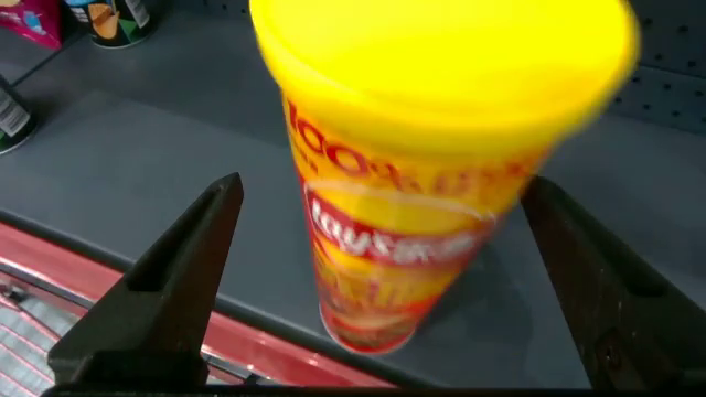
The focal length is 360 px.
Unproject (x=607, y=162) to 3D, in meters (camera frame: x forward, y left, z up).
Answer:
(0.324, -0.225, 0.034)

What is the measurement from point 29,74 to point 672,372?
49.7 cm

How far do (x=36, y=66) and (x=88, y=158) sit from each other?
148mm

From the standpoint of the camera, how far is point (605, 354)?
80 mm

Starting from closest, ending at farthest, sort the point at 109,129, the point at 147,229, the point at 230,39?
1. the point at 147,229
2. the point at 109,129
3. the point at 230,39

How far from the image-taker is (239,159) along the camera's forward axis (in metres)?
0.308

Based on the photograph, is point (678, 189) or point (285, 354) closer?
point (285, 354)

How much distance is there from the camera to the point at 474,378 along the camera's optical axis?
222 mm

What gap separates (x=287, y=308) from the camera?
0.788 ft

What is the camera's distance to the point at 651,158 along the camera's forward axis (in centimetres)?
32.8

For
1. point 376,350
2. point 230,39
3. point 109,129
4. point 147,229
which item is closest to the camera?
point 376,350

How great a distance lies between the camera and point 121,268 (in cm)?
25.7

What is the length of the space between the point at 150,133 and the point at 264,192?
0.123m

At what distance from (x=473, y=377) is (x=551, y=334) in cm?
6.2

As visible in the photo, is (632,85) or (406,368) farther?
(632,85)

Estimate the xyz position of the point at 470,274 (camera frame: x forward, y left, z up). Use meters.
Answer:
(0.260, -0.083, -0.052)

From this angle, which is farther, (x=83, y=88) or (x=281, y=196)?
(x=83, y=88)

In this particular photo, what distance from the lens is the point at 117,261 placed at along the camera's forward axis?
0.257 meters

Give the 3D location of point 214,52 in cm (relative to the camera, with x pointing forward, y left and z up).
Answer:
(38.6, 14.6, 15.8)

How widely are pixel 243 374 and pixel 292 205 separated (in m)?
0.121

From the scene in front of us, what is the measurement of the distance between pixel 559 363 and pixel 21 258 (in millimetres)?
376

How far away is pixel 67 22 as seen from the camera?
39.1cm

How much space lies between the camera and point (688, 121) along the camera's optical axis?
0.338 m
